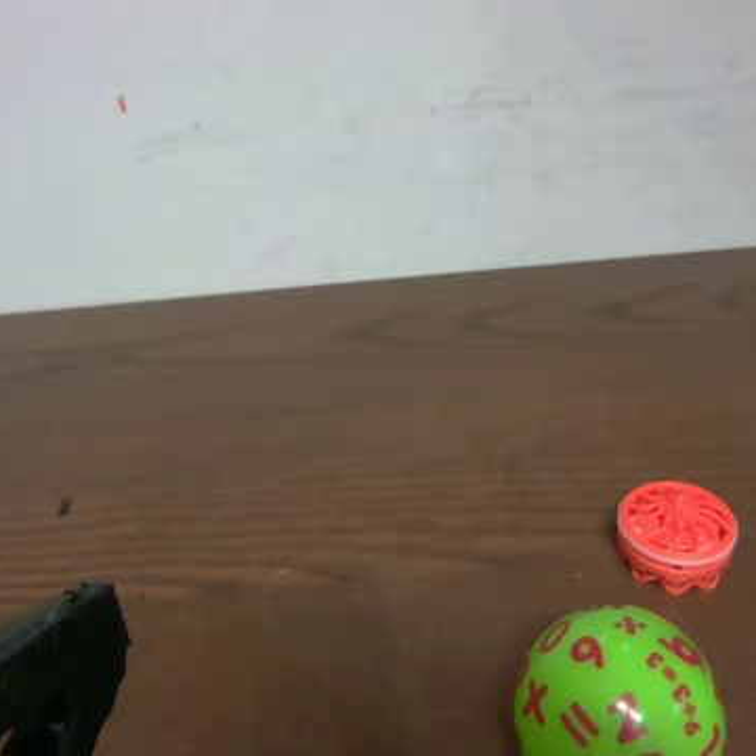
Prompt: Before I pick it up, is the orange disc wider than 8 cm?
Response: no

